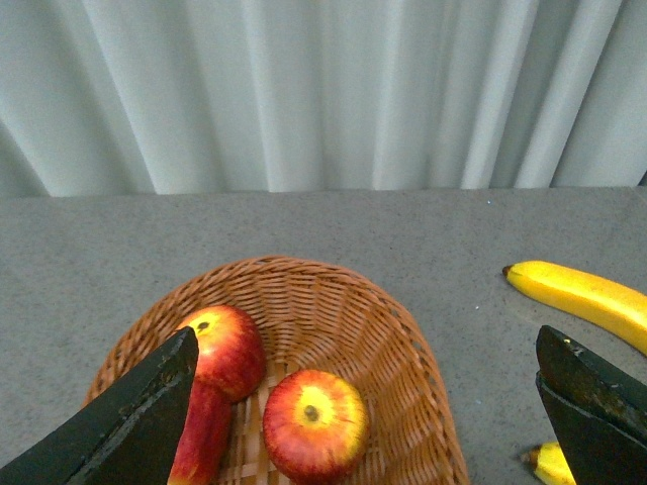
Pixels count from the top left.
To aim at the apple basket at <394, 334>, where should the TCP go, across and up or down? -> right: 0.046 m / down: 0.140 m
